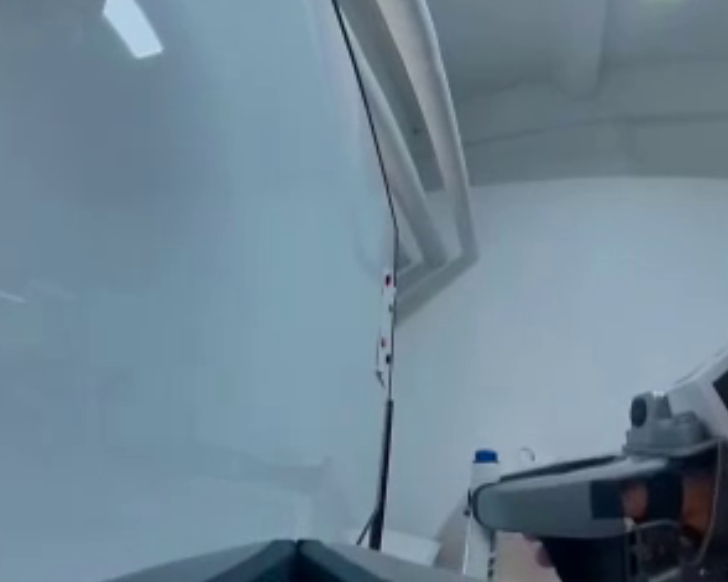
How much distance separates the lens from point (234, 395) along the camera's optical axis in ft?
0.72

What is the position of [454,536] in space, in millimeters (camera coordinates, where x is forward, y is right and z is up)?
(1707, 523, -1249)

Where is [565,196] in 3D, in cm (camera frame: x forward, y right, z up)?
(225.8, 123.5, 59.5)

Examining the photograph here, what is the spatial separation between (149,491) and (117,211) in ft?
0.42

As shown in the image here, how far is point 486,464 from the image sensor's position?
0.20 m

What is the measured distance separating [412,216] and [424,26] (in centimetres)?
100.7

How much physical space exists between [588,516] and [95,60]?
1.001 feet

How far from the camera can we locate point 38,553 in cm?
7.6

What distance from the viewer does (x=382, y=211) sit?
934 mm

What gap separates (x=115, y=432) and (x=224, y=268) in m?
0.12

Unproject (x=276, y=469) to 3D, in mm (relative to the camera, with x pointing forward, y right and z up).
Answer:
(282, -71, -149)

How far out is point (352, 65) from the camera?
642 mm

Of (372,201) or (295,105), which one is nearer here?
(295,105)

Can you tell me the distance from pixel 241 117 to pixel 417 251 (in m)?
2.00

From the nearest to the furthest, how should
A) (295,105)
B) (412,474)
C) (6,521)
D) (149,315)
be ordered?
1. (6,521)
2. (149,315)
3. (295,105)
4. (412,474)

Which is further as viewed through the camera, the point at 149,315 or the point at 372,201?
the point at 372,201

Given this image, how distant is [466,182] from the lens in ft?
4.93

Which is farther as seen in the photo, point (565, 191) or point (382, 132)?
point (565, 191)

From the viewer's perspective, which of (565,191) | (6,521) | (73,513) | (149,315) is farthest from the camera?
(565,191)

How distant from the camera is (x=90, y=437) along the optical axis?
10.9cm

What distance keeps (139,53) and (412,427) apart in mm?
2077

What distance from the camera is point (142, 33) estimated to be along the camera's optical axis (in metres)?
0.14

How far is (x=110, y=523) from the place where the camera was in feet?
0.36
